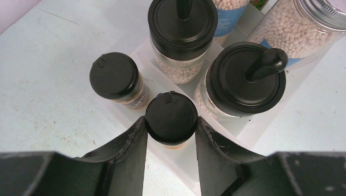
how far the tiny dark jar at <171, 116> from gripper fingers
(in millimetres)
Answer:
My estimate: 18 mm.
